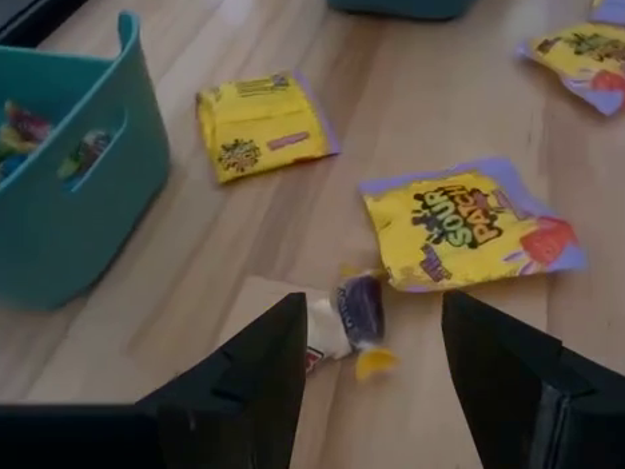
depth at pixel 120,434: 3.6 cm
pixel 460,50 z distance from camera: 28.9 cm
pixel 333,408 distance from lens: 16.9 cm
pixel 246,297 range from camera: 20.2 cm
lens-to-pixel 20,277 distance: 17.6 cm
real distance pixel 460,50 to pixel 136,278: 24.9 cm
